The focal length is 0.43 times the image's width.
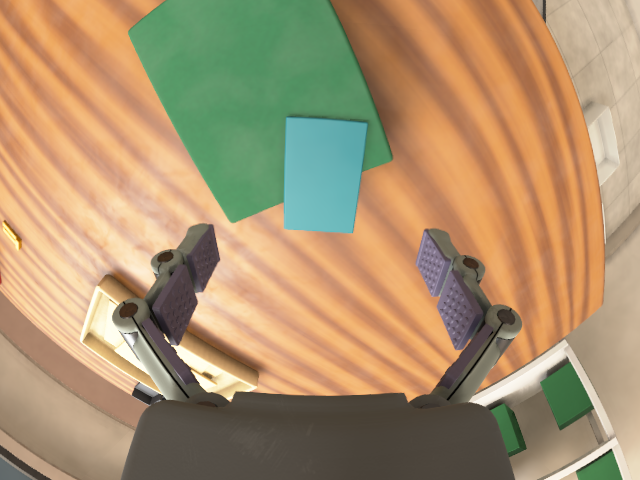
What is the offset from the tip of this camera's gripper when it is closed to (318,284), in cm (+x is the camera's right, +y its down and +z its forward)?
(-0.1, 5.4, 20.5)

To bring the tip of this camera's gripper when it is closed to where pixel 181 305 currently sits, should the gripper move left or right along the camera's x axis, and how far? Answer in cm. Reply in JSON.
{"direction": "left", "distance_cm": 5.4}

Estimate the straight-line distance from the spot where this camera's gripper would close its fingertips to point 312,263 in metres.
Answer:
0.189

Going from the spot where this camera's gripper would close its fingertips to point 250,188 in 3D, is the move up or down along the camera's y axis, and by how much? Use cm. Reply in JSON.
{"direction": "up", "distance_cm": 4.4}

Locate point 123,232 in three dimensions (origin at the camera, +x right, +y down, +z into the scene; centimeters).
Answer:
(-26.0, -1.0, 30.5)

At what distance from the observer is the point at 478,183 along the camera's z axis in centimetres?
26.9

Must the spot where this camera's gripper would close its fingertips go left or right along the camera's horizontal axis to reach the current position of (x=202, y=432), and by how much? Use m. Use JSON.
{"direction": "left", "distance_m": 0.021}

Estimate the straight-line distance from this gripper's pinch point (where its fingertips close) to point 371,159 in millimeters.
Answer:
100

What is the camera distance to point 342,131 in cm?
19.1

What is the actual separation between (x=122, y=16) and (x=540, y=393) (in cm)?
208.8

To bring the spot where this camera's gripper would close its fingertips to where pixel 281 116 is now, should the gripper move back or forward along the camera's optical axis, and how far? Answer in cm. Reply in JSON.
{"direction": "forward", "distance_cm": 4.8}

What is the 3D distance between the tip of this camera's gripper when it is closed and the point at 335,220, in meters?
0.093

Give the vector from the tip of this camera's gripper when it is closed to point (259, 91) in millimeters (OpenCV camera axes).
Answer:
(-43, -109, 37)

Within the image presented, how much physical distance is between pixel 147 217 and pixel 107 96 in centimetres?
15.4

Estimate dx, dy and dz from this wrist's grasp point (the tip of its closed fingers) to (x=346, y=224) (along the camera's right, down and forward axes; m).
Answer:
(0.023, -0.015, 0.093)

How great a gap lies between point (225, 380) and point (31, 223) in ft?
1.573

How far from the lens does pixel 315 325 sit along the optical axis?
1.274ft

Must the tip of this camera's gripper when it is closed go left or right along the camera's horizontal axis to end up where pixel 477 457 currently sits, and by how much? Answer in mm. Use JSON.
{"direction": "right", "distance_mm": 29}

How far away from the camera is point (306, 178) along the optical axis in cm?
21.1

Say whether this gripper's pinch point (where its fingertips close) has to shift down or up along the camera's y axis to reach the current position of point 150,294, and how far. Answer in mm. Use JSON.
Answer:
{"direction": "down", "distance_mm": 18}
